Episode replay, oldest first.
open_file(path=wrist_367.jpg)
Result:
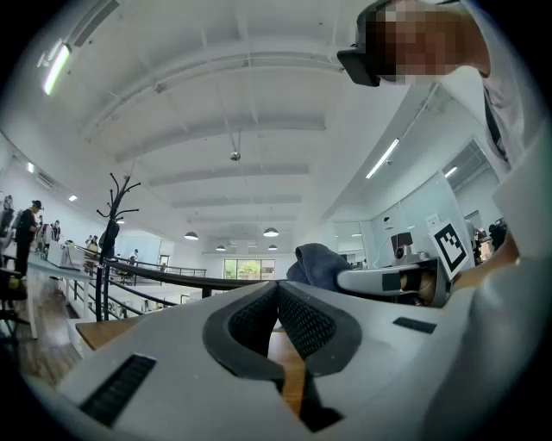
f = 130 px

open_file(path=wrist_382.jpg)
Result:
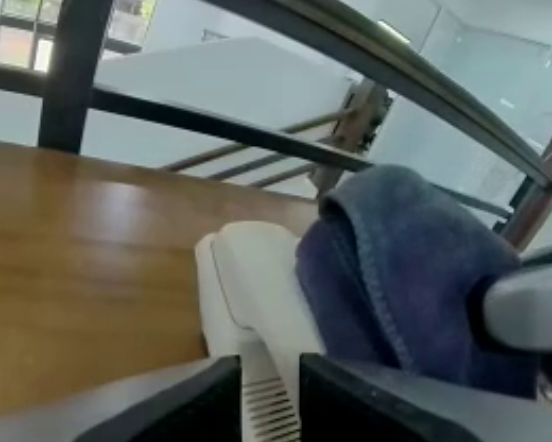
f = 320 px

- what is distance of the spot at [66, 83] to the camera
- About 0.36m.
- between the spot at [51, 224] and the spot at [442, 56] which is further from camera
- The spot at [442, 56].
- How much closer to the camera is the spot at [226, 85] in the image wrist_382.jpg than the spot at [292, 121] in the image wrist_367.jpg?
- 0.79m.
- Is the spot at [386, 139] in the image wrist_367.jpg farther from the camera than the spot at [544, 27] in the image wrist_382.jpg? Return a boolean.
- False
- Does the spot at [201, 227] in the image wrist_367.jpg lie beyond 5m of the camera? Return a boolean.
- True
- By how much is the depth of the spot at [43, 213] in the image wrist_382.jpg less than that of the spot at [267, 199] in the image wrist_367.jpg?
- 5.54m.
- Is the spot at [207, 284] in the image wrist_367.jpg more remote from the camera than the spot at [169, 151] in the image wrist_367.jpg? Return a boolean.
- False
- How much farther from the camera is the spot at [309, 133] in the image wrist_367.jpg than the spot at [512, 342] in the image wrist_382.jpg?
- 2.99m.
